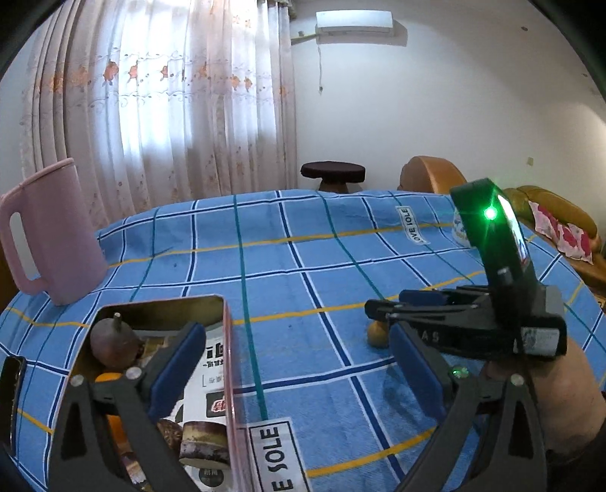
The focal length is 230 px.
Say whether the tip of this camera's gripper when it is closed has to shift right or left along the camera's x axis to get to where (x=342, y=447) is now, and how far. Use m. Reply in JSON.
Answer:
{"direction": "right", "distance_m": 0.033}

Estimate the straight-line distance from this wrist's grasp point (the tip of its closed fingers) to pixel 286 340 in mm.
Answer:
91

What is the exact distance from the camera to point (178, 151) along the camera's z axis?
1.05 meters

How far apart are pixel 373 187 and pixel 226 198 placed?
2.29 m

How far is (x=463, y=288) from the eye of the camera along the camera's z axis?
0.19 meters

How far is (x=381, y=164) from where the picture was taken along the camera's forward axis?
2221 millimetres

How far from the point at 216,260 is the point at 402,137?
243.0cm

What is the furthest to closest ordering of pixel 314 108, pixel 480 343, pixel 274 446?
pixel 314 108, pixel 274 446, pixel 480 343

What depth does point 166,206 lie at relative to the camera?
0.39m

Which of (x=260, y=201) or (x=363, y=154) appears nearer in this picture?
(x=260, y=201)

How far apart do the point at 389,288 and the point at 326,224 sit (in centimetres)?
16.3

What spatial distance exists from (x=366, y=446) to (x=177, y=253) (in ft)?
1.18

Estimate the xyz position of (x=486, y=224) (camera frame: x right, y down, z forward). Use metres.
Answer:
(0.108, -0.019, 0.097)

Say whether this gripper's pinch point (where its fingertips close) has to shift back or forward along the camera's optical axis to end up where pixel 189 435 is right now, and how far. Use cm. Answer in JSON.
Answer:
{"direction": "back", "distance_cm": 3.0}

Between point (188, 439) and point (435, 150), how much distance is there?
106.52 inches

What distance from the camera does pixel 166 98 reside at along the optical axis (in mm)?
845

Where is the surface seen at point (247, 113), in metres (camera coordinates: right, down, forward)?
(-0.380, -1.120, 1.507)

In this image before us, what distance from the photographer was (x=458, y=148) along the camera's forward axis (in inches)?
71.68

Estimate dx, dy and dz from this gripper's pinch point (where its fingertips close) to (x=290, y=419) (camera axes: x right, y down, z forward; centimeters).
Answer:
(-0.4, 8.5, 1.3)

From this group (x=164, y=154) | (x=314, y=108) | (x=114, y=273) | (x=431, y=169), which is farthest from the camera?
(x=314, y=108)

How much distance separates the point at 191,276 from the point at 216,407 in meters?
0.20

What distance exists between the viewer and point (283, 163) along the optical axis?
2136 millimetres

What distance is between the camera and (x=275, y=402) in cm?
15.6

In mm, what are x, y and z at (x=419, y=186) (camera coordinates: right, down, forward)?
(829, -491, 1357)

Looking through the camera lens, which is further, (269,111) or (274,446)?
(269,111)

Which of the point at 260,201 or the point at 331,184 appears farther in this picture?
the point at 331,184

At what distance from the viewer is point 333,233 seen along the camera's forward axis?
15.05 inches
